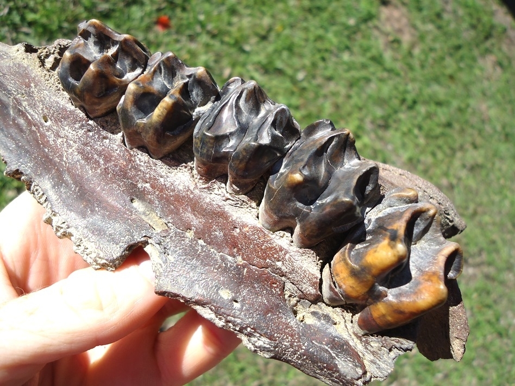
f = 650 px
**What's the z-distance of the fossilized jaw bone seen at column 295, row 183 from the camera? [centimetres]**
15.3 cm

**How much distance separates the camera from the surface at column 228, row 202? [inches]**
6.7 in

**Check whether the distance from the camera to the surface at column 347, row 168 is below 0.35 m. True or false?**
true

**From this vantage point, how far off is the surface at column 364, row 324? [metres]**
0.161 m

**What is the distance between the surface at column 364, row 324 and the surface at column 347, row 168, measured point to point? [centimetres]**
3.9 cm

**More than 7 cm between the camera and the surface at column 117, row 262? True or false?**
true

